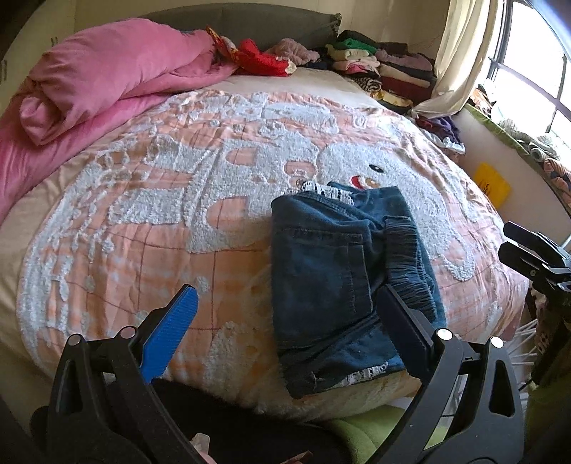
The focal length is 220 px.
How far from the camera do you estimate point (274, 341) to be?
6.94 inches

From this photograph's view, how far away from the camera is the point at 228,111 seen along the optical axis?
451mm

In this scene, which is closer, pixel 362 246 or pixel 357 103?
pixel 362 246

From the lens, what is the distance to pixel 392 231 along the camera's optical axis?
0.625 feet

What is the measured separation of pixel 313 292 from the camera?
170 millimetres

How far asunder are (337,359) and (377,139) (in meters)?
0.51

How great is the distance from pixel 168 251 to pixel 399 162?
46.7 cm

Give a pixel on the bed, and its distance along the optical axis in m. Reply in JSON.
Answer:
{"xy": [142, 221], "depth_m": 0.220}

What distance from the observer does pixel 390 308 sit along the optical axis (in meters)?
0.09

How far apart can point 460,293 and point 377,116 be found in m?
0.63

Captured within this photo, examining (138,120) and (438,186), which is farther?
(138,120)

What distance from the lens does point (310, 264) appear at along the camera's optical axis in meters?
0.18

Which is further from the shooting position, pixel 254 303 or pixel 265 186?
pixel 265 186

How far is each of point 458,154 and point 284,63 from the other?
4.417 feet

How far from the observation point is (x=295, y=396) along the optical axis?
0.445 feet

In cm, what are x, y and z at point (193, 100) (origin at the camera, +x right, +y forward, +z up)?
(-26.8, 53.0, 37.5)

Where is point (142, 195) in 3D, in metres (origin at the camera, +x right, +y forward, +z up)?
(-0.191, 0.249, 0.044)

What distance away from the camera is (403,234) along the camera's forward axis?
0.604 feet
